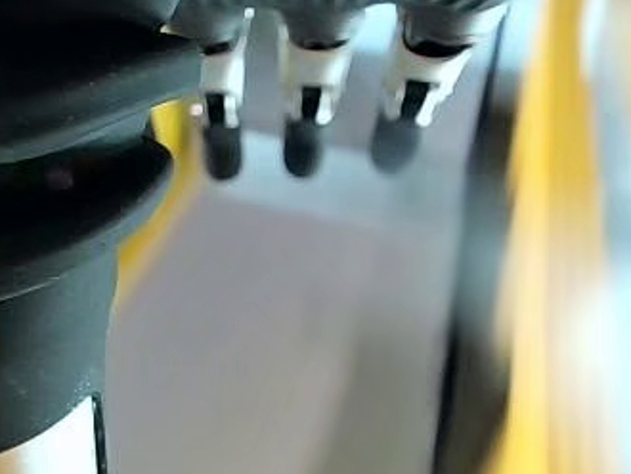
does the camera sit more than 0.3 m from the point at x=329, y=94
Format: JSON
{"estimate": false}
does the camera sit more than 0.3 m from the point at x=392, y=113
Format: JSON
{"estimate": false}
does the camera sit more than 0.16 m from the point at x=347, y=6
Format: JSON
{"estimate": false}
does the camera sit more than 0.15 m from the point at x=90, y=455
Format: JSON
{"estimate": false}
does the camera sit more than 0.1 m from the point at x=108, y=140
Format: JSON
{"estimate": false}
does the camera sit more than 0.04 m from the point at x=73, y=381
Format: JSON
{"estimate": true}
